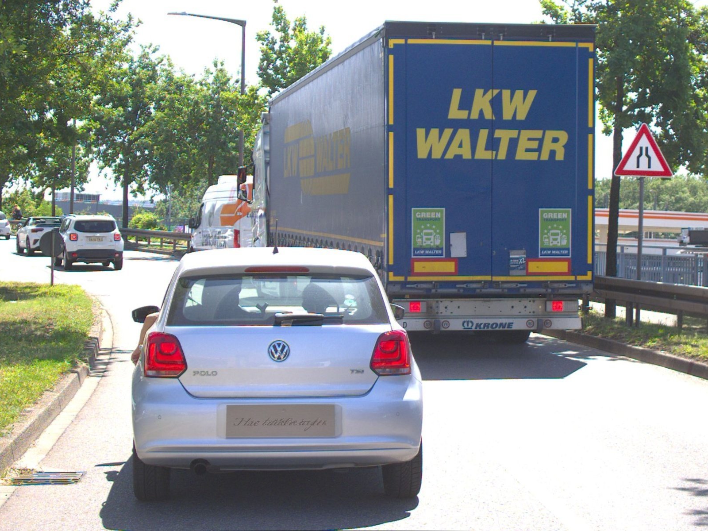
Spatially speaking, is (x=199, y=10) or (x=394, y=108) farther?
(x=199, y=10)

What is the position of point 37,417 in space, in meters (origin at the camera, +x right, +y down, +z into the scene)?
(-2.39, 1.15, 11.45)

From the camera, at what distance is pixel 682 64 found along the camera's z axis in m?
21.6

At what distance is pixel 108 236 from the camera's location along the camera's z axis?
46043 mm

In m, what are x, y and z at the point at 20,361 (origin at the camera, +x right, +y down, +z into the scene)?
(-3.43, 0.98, 15.53)

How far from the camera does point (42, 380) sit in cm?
1386

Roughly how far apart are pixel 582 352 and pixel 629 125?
4.41 metres

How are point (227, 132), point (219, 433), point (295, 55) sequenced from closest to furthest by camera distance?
point (219, 433) < point (295, 55) < point (227, 132)

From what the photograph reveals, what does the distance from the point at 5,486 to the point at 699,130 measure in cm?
1565

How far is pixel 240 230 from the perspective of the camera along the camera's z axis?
132ft

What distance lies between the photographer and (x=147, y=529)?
7963 mm

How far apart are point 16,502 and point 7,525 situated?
72cm

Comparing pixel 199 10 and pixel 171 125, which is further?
pixel 171 125

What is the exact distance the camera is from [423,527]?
8076 mm

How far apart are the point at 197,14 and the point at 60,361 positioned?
3884cm

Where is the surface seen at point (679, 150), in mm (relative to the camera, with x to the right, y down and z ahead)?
(4864, -1714, 22752)

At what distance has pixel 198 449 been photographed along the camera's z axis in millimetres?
8036

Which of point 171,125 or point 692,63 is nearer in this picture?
point 692,63

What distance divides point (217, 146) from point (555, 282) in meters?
40.1

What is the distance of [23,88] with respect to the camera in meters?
20.6

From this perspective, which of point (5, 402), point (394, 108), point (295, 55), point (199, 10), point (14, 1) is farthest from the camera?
point (199, 10)

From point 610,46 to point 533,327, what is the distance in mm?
5153

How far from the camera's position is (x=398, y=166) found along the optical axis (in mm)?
17409
